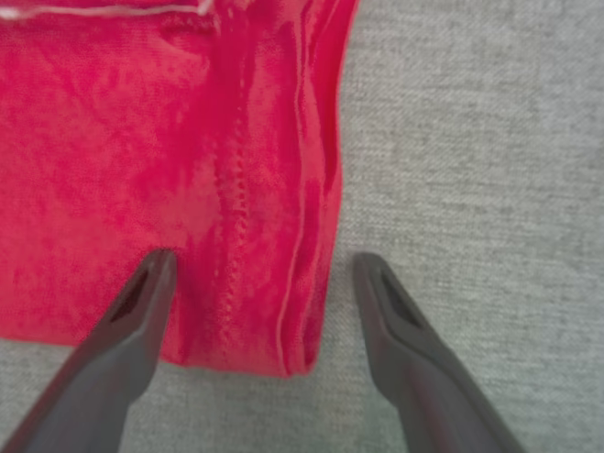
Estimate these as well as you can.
From this vantage point, how far off is the spot at pixel [456, 299]?
Answer:
103 mm, roughly.
what's the real distance the spot at pixel [148, 297] to the spot at pixel [203, 10]
Answer:
Straight line: 60 mm.
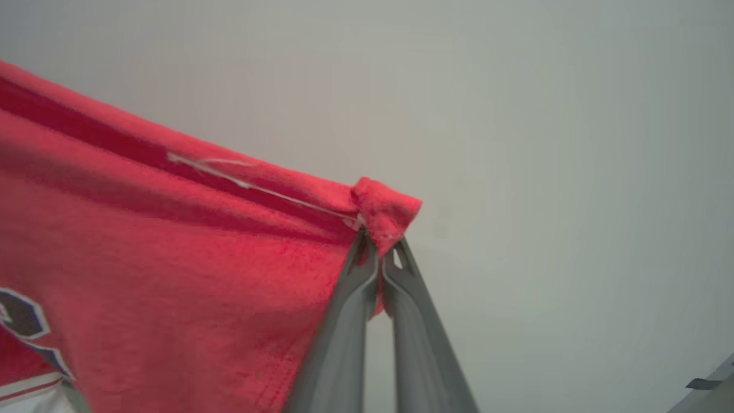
From this vantage point, how far off is the spot at pixel [617, 58]?
Answer:
216 mm, roughly.
what's the real distance the spot at pixel [491, 167] to the spot at pixel [568, 355]
Answer:
Straight line: 270 mm.
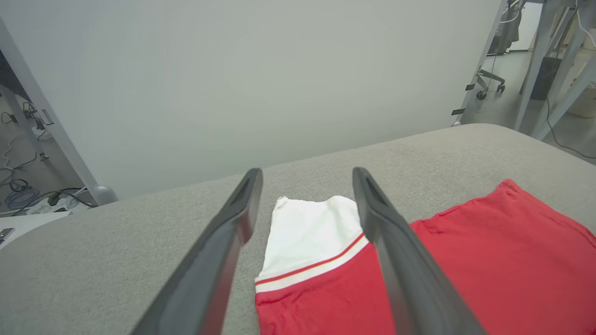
From this vantage point, how far off is the spot at pixel [350, 139]?
Answer:
741 mm, roughly.
what's the real distance the spot at pixel [119, 52] to the spot at pixel [350, 139]
Answer:
Straight line: 626 mm.
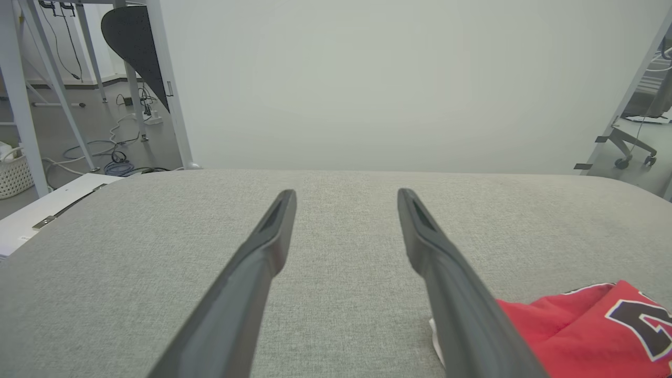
From this vantage point, how far off is the spot at pixel [423, 125]?
Answer:
674 mm, roughly.
what's the real distance the spot at pixel [100, 215] to the spot at pixel [473, 61]
Answer:
Straight line: 768 mm.
